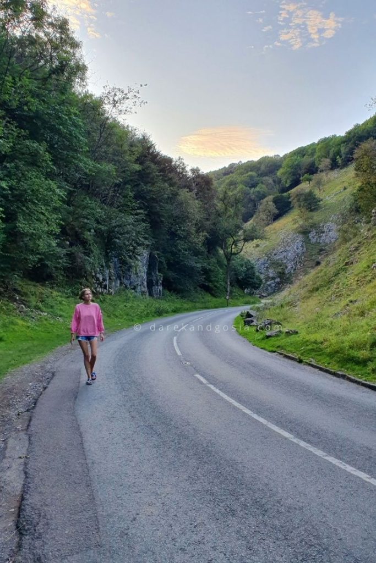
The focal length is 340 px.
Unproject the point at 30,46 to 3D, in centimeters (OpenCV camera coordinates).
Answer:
(-924, -1377, 1977)

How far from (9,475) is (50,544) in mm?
1486

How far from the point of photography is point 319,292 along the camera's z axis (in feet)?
66.0

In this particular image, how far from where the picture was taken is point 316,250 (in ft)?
204

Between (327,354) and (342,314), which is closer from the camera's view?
(327,354)

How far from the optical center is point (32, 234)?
57.4ft

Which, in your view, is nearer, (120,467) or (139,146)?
(120,467)

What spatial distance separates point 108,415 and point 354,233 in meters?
28.2

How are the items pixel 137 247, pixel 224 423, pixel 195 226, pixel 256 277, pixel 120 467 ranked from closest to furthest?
pixel 120 467 < pixel 224 423 < pixel 137 247 < pixel 195 226 < pixel 256 277

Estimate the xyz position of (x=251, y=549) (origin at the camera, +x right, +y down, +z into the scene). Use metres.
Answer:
(0.52, 2.21, 2.78)

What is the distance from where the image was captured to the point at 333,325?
1322 cm

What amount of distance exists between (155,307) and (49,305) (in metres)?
12.8

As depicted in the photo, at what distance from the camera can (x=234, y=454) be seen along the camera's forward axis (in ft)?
14.9

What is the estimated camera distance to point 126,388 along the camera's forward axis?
25.4 feet

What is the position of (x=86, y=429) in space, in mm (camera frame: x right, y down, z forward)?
(-1599, 2343, 5336)

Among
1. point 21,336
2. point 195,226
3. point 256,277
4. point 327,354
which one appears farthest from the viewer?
point 256,277

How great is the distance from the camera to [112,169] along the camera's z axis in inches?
1060

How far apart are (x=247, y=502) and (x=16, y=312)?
1556 centimetres

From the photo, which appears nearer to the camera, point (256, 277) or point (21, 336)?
point (21, 336)

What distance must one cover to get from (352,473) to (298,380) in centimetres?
472

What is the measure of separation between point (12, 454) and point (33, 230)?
14551 mm

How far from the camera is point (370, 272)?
16.8 metres

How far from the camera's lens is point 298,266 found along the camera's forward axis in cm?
5991
